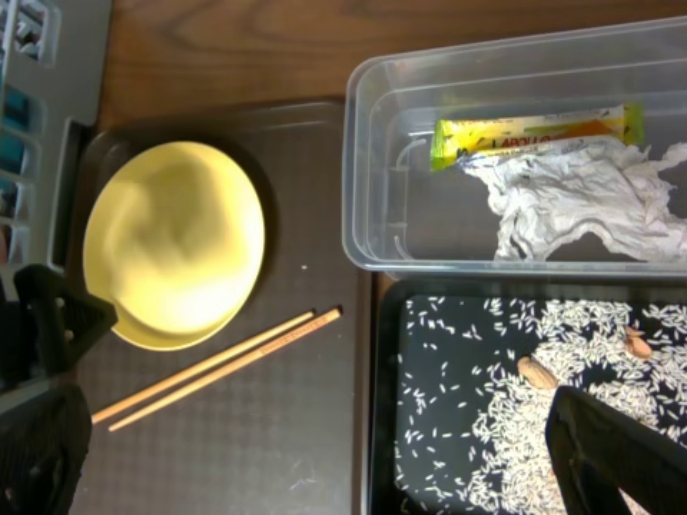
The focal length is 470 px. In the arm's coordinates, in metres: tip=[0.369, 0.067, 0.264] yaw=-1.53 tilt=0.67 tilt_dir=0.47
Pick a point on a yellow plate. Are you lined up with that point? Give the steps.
Yellow plate: at (175, 238)
Where the gripper would land if lowered vertically: (426, 362)
Offset right in the image ≈ -0.219 m
Offset up in the image ≈ 0.107 m
Image right, in the arm's axes = (cos(yaw), sin(yaw)) = (cos(-1.53), sin(-1.53)) = (0.041, -0.999)
Image up, in the arm's axes = (-sin(yaw), cos(yaw)) = (0.999, 0.041)
Move = offset right · image right + offset up · image up = -0.219 · (0.041, -0.999) + 0.107 · (0.999, 0.041) = (0.098, 0.223) m
Target = tip + move = (0.369, 0.067) + (0.098, 0.223) = (0.467, 0.290) m
Distance to move = √(0.098² + 0.223²) = 0.244 m
Lined up (within 0.02 m)? 0.244 ≥ 0.02, so no
